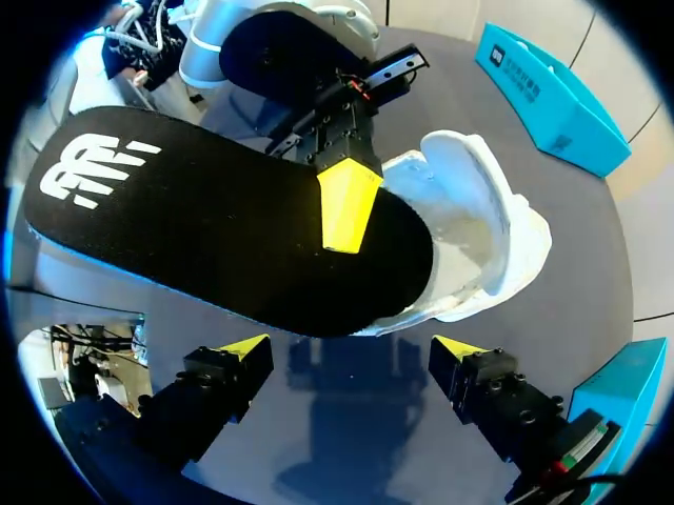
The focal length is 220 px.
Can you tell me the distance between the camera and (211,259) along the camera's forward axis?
6.2 cm

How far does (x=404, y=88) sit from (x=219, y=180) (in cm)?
11.3

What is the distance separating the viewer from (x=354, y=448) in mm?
171

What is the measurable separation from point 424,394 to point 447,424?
5.2 centimetres

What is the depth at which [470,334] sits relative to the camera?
0.196 metres

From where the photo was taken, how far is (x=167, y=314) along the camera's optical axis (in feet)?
0.706

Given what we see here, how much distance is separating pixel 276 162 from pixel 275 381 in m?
0.207

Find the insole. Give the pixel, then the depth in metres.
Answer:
(211,226), 0.062 metres

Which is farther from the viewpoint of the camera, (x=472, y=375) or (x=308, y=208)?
(x=308, y=208)

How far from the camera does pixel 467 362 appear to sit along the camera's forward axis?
68mm

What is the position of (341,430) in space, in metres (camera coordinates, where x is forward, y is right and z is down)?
(0.178, -0.010, 0.178)

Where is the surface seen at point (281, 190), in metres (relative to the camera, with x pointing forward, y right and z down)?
(0.082, -0.028, -0.027)

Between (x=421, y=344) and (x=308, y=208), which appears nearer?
(x=308, y=208)

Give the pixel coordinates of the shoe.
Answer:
[479, 226]

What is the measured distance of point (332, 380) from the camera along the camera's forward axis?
0.193 metres

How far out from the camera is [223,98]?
0.321 m

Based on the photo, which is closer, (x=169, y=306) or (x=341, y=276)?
(x=341, y=276)

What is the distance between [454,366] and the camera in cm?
7.7

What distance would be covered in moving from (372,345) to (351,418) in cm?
8.2
